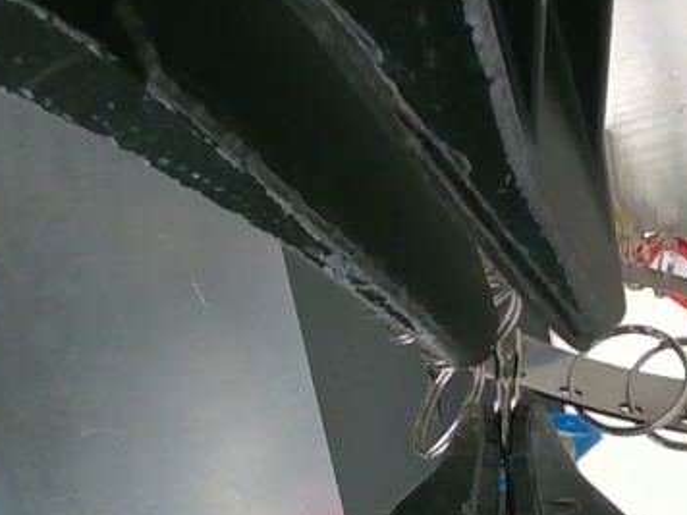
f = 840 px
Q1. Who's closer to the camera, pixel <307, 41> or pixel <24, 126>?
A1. pixel <307, 41>

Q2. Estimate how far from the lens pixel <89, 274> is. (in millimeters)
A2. 497 millimetres

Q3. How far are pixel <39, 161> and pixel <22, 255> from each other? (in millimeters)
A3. 60 millimetres

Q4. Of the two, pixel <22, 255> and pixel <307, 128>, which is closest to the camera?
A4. pixel <307, 128>

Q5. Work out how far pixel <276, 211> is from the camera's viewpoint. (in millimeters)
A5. 108 millimetres

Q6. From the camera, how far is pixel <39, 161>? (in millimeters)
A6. 505 millimetres

